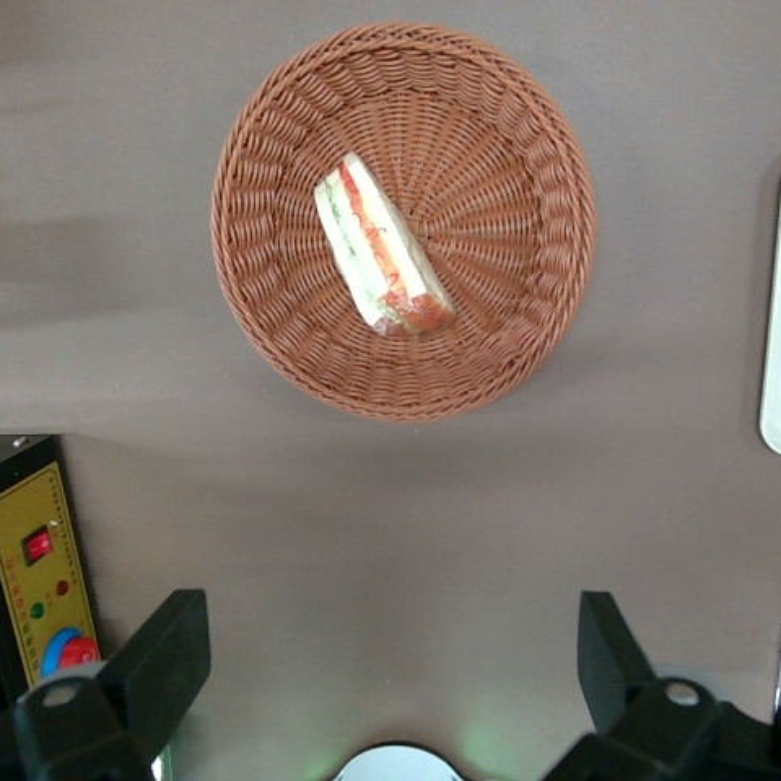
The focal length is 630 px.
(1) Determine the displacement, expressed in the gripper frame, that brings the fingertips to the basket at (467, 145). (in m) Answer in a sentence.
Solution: Relative to the gripper's fingertips, the basket is positioned 0.032 meters right, 0.194 meters up and 0.370 meters forward.
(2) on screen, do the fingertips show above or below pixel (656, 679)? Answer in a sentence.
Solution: The fingertips appear above pixel (656, 679) in the camera image.
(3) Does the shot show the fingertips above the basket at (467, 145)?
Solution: No.
